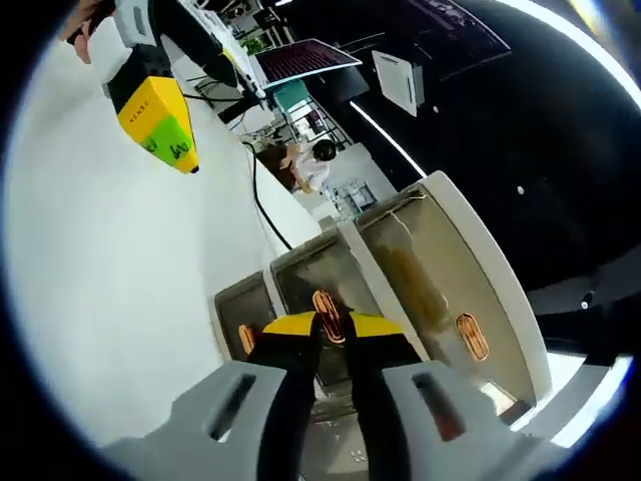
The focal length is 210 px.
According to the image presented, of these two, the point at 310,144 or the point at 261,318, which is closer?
the point at 261,318

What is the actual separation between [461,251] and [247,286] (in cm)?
16.2

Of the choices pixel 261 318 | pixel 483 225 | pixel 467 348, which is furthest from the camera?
pixel 261 318

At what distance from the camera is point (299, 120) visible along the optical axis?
408.8 cm

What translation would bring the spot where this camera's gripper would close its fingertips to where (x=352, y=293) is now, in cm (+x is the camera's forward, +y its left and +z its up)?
(0.5, -0.4, 1.0)

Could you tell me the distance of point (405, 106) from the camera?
298.8cm

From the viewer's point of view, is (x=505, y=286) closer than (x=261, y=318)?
Yes

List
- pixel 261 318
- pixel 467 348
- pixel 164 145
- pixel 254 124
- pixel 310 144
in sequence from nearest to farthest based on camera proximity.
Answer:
pixel 164 145, pixel 467 348, pixel 261 318, pixel 254 124, pixel 310 144

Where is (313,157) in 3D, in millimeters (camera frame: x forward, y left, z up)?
(2146, 159, 697)

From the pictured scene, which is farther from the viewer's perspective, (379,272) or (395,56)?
(395,56)

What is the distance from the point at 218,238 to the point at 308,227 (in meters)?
0.529

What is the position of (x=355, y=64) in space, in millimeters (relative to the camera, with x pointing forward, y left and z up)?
(408, -63, 391)

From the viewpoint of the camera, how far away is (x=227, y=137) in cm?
42.5

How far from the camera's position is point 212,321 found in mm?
152

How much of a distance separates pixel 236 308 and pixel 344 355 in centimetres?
9.4

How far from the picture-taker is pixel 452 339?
0.329 ft

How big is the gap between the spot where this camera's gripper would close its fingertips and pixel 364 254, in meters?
0.039

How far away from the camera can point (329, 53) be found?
1.465 feet

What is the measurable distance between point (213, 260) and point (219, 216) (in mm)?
76

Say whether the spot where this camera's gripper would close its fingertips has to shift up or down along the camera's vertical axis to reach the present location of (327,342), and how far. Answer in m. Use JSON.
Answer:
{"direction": "down", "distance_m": 0.021}

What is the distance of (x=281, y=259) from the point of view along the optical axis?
16.1 centimetres

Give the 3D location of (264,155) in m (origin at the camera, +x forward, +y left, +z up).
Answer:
(1.968, 0.640, 0.682)

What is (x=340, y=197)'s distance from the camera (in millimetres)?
4950

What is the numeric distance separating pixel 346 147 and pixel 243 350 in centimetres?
533.8

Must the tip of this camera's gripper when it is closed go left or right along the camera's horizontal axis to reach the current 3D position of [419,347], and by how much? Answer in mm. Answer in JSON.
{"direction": "right", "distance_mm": 43}

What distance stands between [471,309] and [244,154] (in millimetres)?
542

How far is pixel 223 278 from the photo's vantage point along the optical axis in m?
0.203
